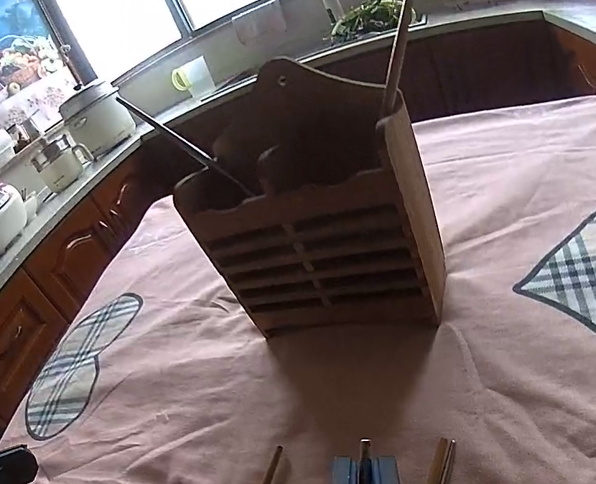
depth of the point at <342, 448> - 22 centimeters
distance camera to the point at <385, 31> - 134 centimeters
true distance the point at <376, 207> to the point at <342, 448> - 14 centimeters
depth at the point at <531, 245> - 30 centimeters
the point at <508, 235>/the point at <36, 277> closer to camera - the point at <508, 235>
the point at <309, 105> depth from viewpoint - 28 centimeters
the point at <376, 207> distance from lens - 24 centimeters
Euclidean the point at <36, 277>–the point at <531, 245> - 122 centimeters
